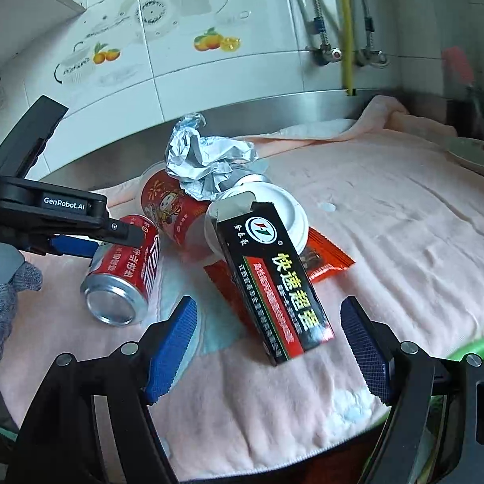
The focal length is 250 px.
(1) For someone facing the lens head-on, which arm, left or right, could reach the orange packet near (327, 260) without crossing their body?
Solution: left
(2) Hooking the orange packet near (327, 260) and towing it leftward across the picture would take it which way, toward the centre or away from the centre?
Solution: toward the centre
